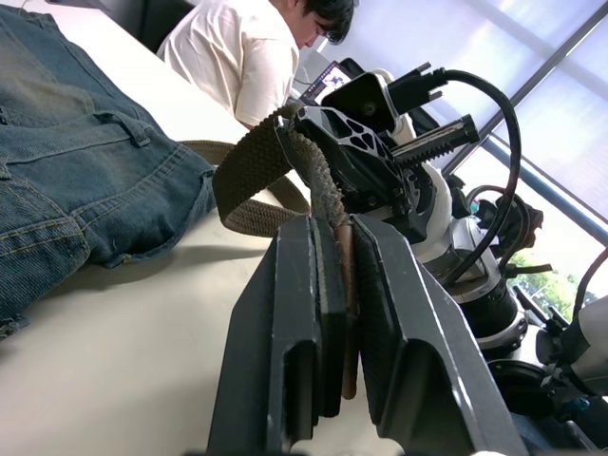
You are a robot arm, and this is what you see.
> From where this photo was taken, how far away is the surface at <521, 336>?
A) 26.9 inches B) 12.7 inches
B
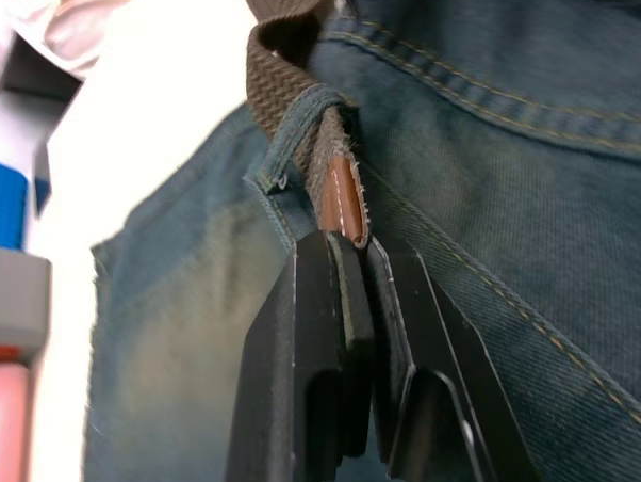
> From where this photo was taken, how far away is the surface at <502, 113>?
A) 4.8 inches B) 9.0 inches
A
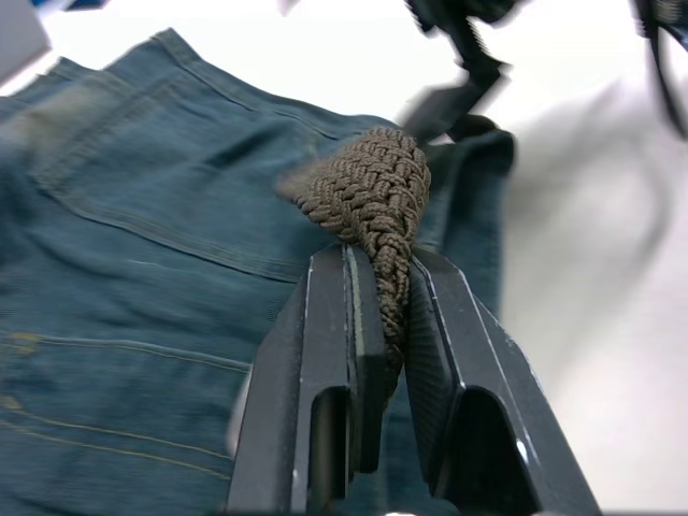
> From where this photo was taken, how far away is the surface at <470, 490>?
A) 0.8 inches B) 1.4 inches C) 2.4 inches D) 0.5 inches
C
